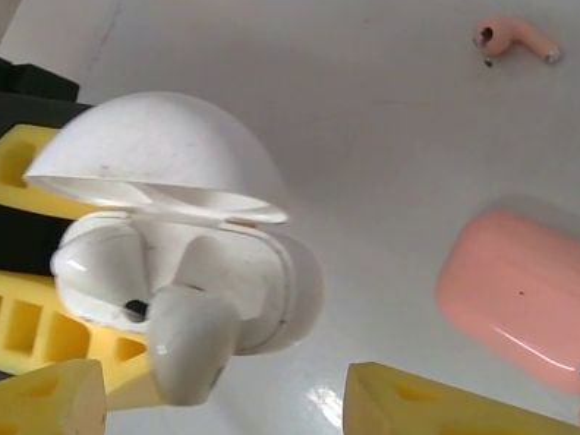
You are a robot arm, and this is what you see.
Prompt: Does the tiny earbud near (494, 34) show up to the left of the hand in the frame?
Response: No.

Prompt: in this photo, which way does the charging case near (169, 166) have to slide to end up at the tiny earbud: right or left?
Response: Right.

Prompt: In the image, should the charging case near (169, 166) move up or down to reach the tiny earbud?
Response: Up.

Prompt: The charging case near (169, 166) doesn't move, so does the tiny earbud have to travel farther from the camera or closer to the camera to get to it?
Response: Closer.

